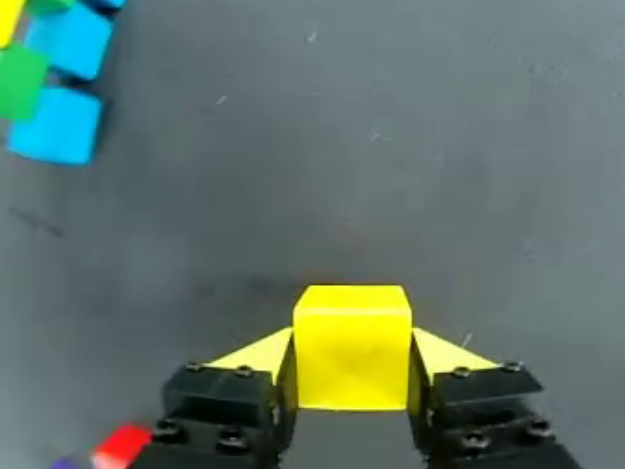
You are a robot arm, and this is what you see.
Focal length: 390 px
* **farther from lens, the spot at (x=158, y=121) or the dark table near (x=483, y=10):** The spot at (x=158, y=121).
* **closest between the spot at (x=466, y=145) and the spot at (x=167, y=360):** The spot at (x=466, y=145).
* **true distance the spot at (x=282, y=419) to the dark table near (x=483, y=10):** 156 mm.
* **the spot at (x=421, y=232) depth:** 137 mm.
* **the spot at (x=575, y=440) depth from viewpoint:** 134 mm.
